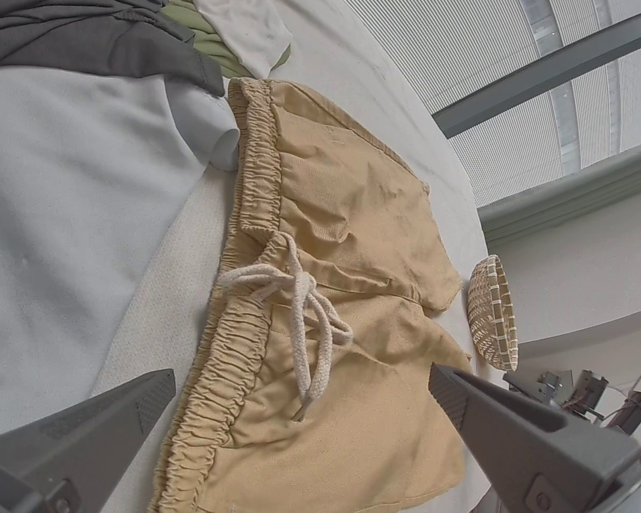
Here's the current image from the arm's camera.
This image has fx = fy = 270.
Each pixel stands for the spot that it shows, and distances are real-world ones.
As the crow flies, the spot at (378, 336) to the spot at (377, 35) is 49.3 inches.
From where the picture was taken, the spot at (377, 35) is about 37.2 inches away.
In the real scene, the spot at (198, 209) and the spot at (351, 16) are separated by 35.2 inches, point to point.
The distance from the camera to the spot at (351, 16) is 26.1 inches.
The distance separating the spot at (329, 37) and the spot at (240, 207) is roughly 17.9 inches.
